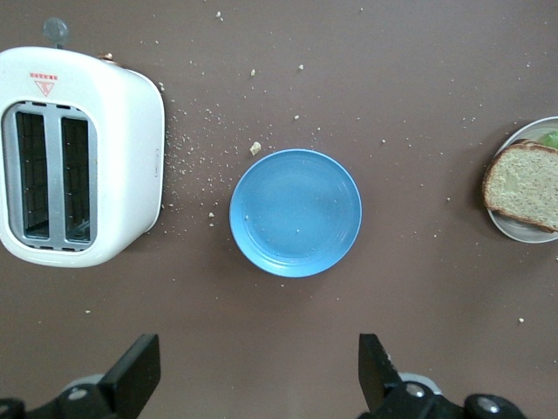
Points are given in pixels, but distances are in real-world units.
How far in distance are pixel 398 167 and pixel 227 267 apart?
12.24 inches

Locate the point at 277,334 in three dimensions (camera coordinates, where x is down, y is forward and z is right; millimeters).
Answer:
(208, 579, -7)

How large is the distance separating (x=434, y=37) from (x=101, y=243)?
0.510m

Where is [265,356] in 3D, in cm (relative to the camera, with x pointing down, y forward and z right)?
(25.0, 58.8, -2.9)

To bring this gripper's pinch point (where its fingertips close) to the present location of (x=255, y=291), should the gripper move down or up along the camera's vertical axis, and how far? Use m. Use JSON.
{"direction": "down", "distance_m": 0.066}

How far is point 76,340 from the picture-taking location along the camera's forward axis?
0.556 m

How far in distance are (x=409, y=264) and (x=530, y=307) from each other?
0.818 ft

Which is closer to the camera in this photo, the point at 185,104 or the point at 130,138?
the point at 130,138

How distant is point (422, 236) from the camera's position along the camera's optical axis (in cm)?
55.1

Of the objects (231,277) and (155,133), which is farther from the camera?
(231,277)

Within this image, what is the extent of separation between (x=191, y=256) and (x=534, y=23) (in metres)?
0.610

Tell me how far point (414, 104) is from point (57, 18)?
50.3 centimetres

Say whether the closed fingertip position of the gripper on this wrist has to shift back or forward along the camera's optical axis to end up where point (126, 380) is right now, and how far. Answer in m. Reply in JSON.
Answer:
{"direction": "back", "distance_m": 0.046}

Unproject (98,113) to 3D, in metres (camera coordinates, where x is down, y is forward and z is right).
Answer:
(-0.096, 0.322, -0.176)

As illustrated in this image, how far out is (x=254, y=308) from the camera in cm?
56.4

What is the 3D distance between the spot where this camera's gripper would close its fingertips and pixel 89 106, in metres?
0.284

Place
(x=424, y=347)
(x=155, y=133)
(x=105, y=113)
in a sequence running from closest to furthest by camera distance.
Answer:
(x=105, y=113), (x=155, y=133), (x=424, y=347)

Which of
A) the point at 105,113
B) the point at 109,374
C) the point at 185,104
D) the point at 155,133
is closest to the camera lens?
the point at 109,374

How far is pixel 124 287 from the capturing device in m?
0.538

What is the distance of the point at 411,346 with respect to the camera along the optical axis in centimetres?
60.3

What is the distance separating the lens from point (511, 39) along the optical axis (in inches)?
19.05

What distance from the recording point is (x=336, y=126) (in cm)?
49.9

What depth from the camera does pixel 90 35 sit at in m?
0.446

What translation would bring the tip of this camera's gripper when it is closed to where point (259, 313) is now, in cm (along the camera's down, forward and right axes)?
(10.6, 40.3, -2.7)

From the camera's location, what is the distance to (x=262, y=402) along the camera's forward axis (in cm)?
61.3

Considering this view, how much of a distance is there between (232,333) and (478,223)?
449 mm
